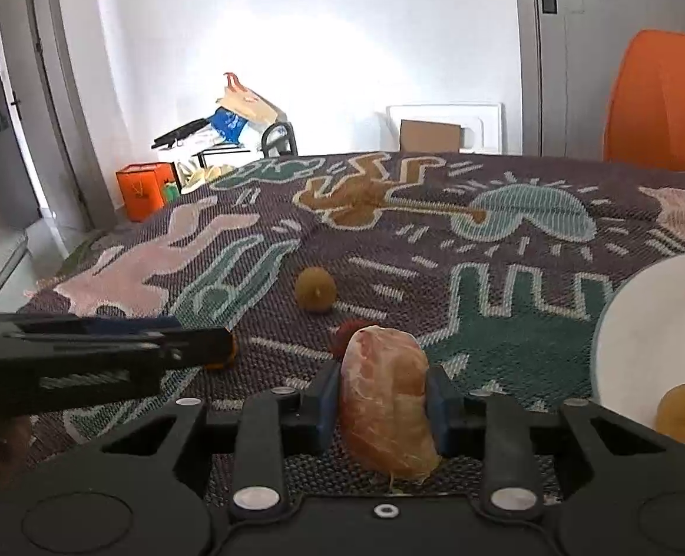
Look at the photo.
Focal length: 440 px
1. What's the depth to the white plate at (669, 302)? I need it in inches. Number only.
6.9
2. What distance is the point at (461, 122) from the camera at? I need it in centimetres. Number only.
155.9
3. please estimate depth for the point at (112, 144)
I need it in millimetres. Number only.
2395
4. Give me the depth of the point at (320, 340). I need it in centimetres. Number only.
25.0
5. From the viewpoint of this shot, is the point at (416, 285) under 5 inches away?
No
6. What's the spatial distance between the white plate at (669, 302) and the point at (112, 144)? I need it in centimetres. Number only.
287.0
